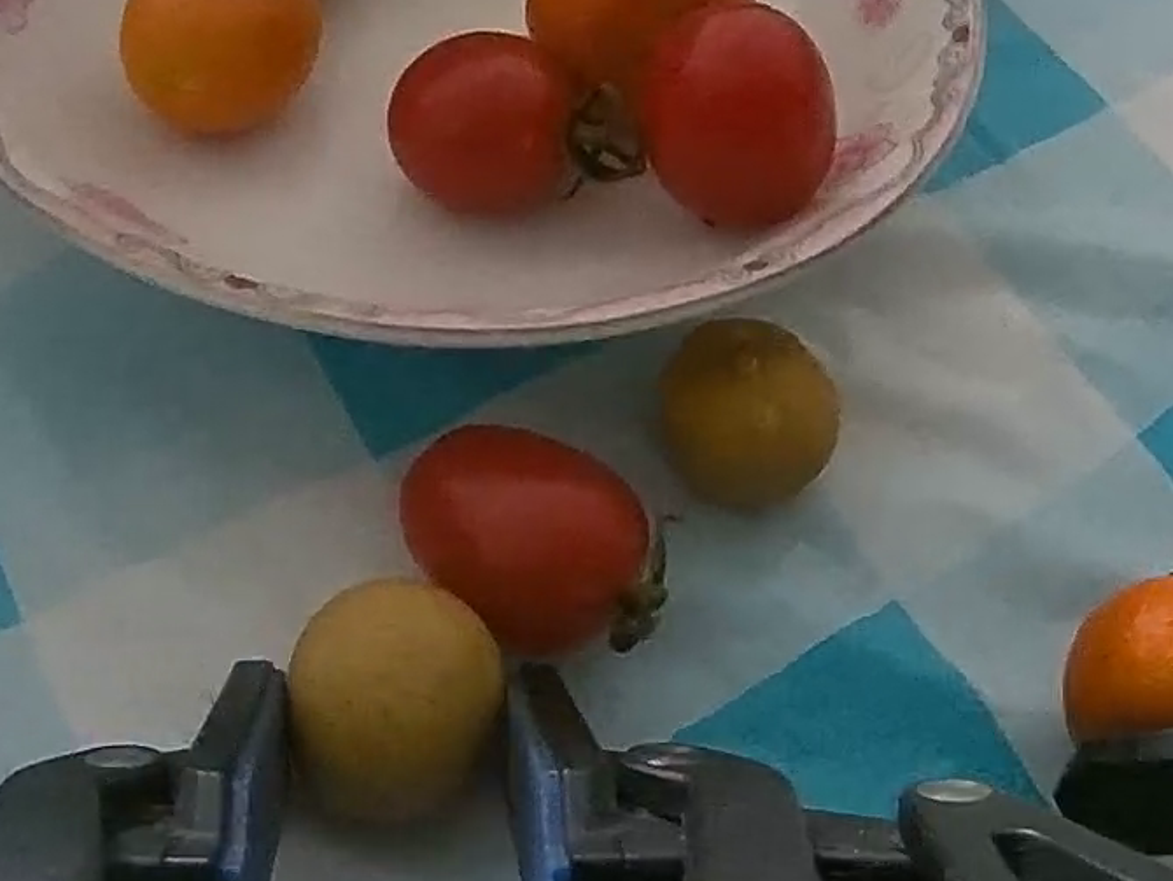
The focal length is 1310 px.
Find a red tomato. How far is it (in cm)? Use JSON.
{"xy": [517, 524], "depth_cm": 16.1}
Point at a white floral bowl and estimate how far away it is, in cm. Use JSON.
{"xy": [295, 223], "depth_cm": 20.2}
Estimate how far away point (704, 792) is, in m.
0.10
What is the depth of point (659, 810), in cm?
11.0
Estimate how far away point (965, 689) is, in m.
0.17
